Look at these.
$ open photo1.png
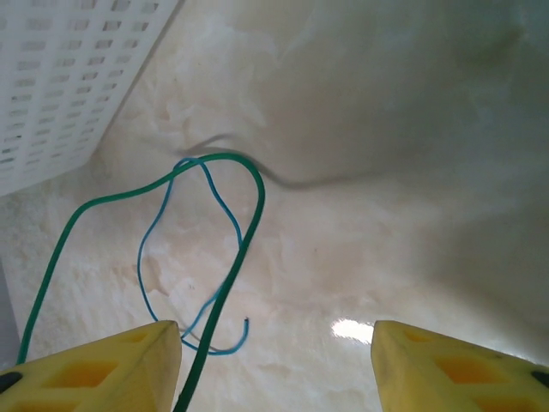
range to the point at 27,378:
63 millimeters
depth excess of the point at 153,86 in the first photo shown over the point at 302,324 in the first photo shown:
40 millimeters
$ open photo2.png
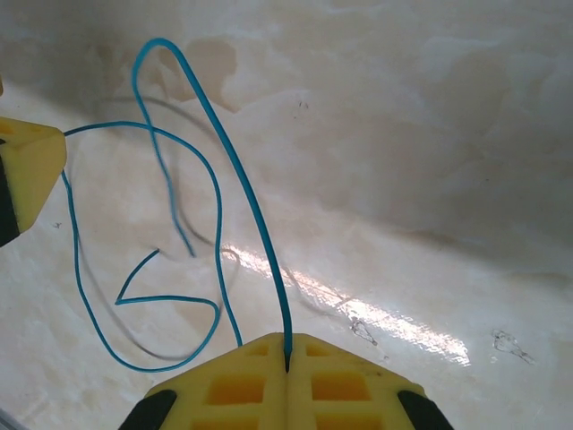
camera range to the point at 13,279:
228 millimeters
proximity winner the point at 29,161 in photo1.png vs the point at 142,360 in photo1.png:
the point at 142,360 in photo1.png
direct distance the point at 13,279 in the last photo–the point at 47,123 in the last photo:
112 millimeters
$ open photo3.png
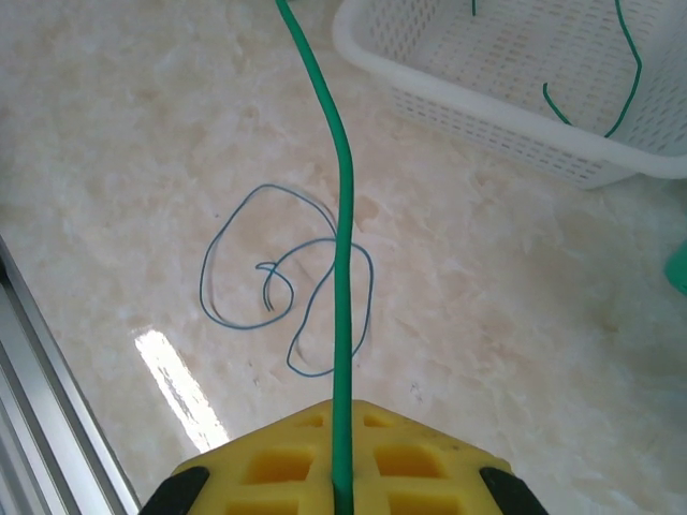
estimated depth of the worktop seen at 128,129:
421 millimeters
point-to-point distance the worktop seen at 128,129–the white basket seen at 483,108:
344 millimeters
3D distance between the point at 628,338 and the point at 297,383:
252 millimeters
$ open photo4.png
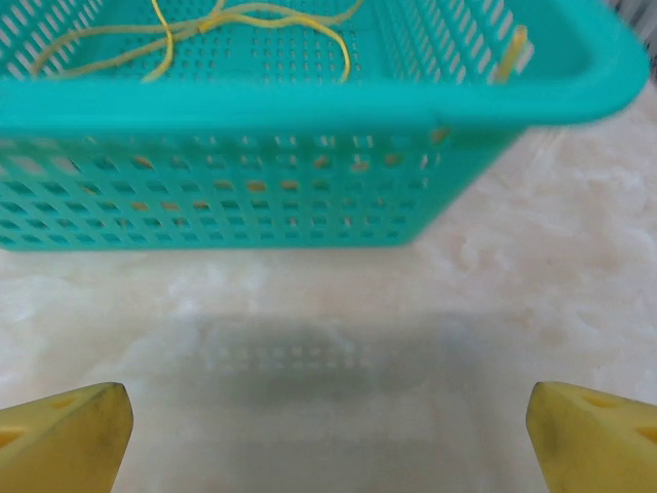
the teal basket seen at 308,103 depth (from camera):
85 millimeters
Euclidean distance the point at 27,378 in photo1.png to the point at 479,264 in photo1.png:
112 millimeters
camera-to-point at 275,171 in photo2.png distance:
144 millimeters
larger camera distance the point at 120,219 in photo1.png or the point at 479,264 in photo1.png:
the point at 120,219 in photo1.png
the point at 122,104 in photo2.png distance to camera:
166 millimeters
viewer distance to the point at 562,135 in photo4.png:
253 millimeters
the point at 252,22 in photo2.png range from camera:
134 millimeters
